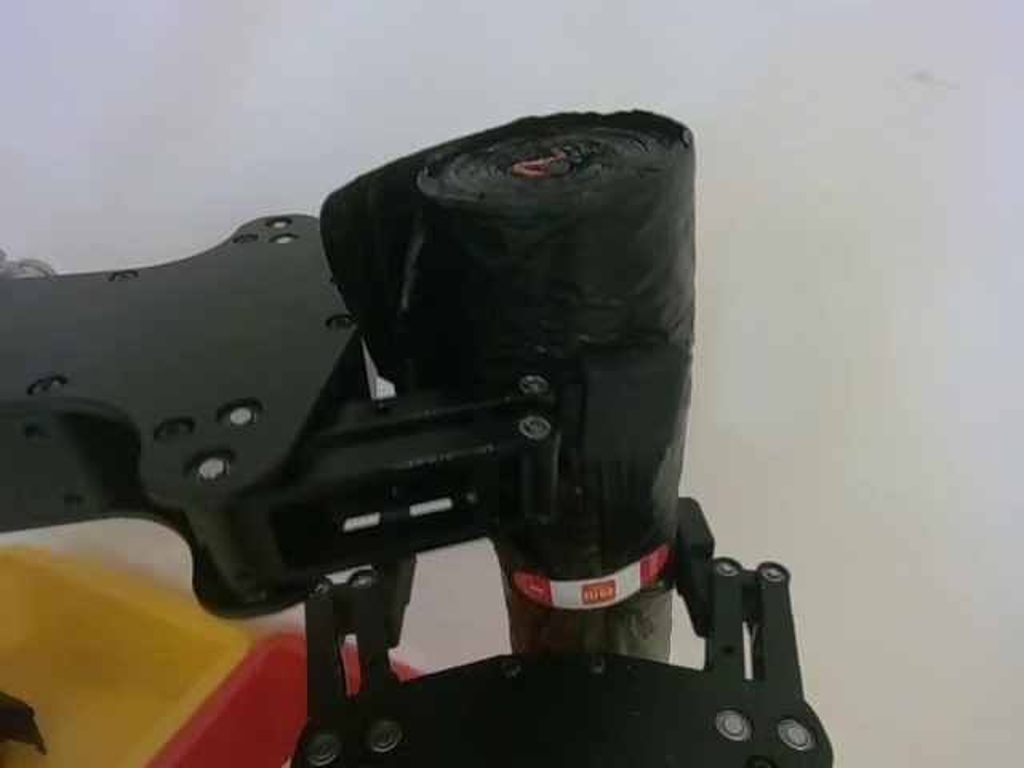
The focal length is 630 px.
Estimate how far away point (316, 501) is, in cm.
8.2
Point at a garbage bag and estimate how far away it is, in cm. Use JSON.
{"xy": [559, 320], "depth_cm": 9.4}
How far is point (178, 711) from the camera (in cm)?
29.9
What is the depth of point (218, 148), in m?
0.271
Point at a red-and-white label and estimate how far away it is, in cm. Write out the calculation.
Position in the image: (589, 589)
Edge pixels: (525, 596), (662, 571)
Size in the image = √((662 - 525)² + (596 - 571)²) = 139 px
Actual size ≈ 3.1 cm
Distance from the camera = focal length · actual size / size in the image = 630 · 3.1 / 139 = 14.1 cm
